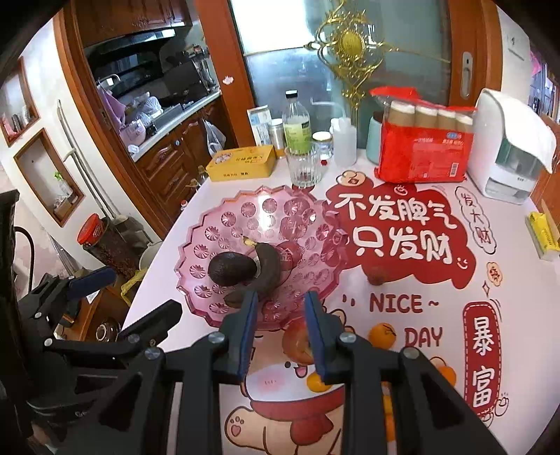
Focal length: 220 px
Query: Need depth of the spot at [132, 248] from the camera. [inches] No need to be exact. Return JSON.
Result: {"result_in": 48}
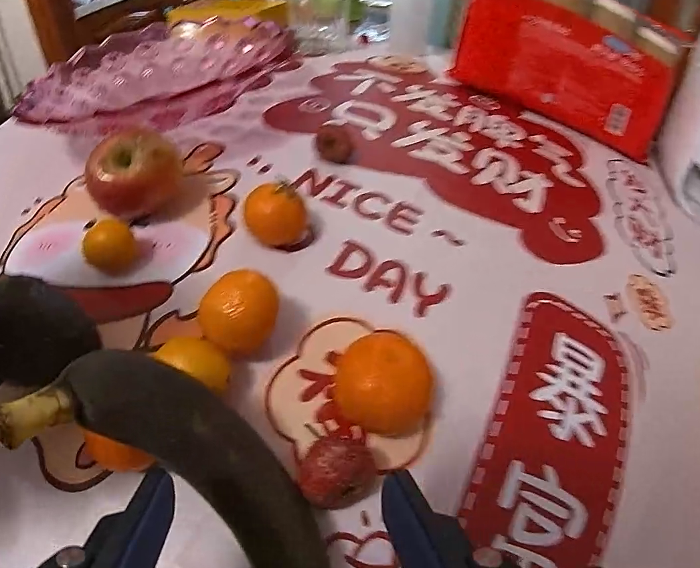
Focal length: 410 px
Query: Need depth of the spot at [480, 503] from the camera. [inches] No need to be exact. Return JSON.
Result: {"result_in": 7}
